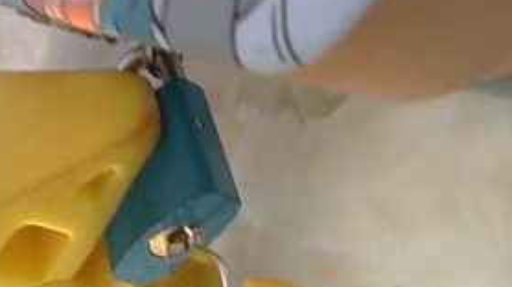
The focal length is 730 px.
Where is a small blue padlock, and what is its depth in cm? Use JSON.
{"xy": [183, 199], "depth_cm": 10.6}
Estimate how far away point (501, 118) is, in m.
0.122
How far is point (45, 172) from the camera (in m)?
0.107
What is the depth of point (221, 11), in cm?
6.0
